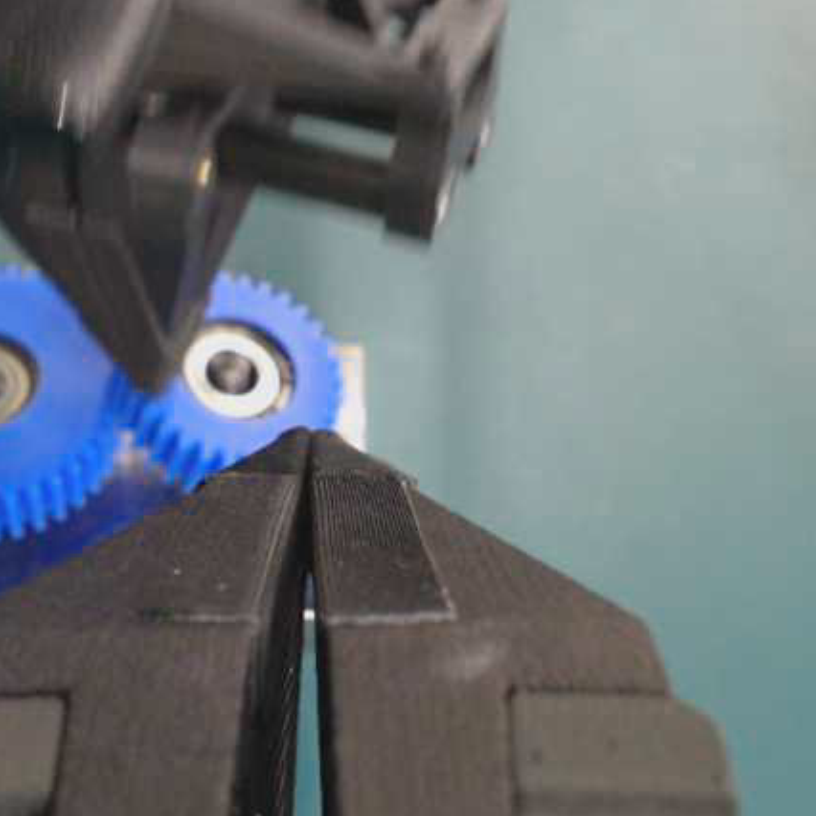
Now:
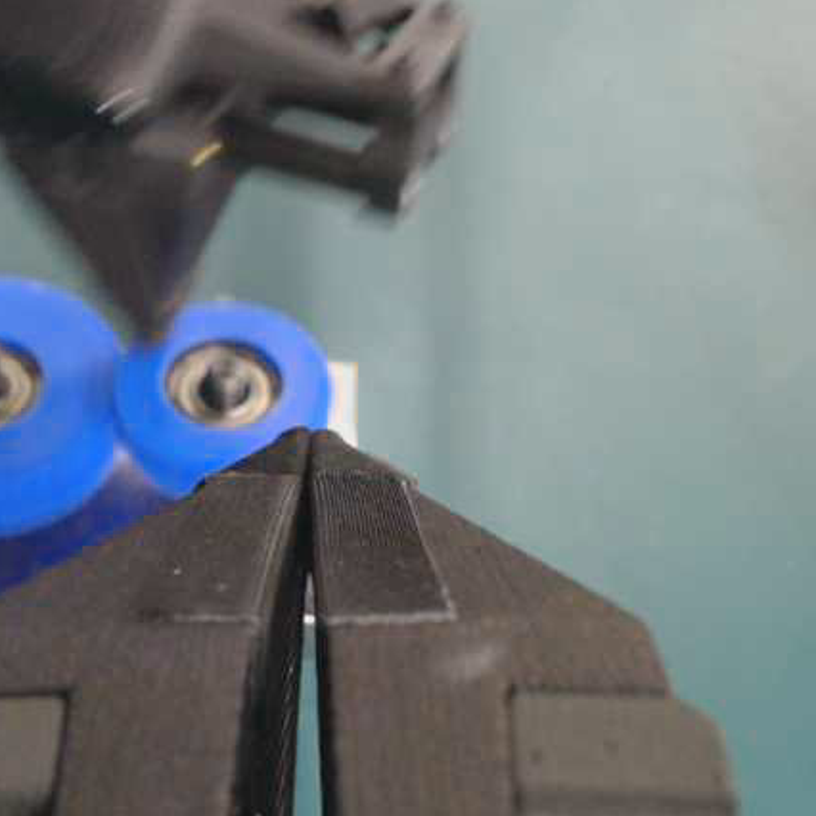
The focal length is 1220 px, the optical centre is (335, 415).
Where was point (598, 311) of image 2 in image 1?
[615, 284]
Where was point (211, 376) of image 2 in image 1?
[219, 361]
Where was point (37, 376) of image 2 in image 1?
[33, 372]
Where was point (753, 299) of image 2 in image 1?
[775, 268]
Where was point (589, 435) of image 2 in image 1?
[608, 414]
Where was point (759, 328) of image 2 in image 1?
[782, 298]
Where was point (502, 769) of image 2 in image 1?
on the gripper
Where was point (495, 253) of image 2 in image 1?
[506, 227]
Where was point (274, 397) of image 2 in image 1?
[282, 385]
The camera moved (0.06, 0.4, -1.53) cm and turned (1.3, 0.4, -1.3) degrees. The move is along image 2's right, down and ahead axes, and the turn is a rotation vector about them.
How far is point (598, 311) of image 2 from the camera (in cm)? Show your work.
In image 1: (615, 284)
Lens distortion: small
With the camera's turn undone = (615, 284) rotated by (-1.3, -0.4, 1.3) degrees = (608, 318)
Parallax in x = 608 - 598 = 10 px
Pixels from centre = 608 - 335 = 273 px
Depth = (focal length * move right - pixels from centre * move ahead) / parallax = (1220 * 0.06 - 273 * (-1.53)) / 10 = (73.2 - (-417.69)) / 10 = 490.89 / 10 = 49.1 cm
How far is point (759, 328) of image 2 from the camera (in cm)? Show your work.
In image 1: (782, 298)
Lens distortion: small
With the camera's turn undone = (782, 298) rotated by (-1.3, -0.4, 1.3) degrees = (774, 336)
Parallax in x = 774 - 759 = 15 px
Pixels from centre = 774 - 335 = 439 px
Depth = (focal length * move right - pixels from centre * move ahead) / parallax = (1220 * 0.06 - 439 * (-1.53)) / 15 = (73.2 - (-671.67)) / 15 = 744.87 / 15 = 49.7 cm
